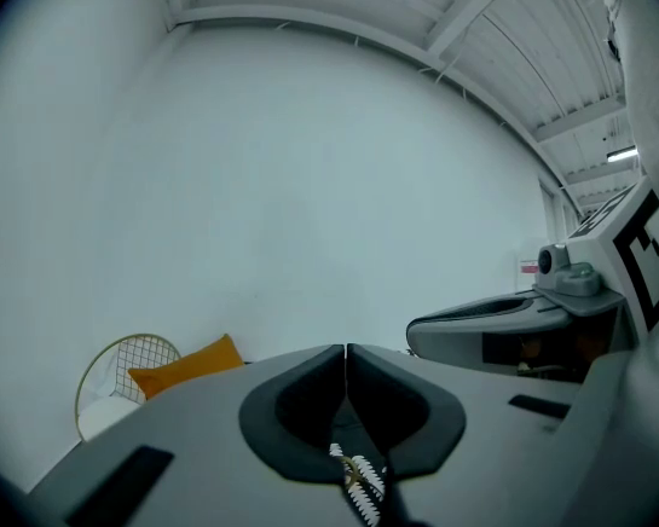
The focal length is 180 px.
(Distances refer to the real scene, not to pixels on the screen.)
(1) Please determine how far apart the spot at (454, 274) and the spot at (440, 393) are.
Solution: They're about 1228 millimeters apart.
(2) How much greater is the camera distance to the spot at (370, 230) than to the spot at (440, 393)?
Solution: It's 845 millimeters deeper.
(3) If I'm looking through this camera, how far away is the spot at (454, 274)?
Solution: Depth: 1020 millimeters.
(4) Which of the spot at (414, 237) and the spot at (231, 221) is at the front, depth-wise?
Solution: That's the spot at (231, 221).
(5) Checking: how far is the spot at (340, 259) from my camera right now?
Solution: It's 857 millimeters away.
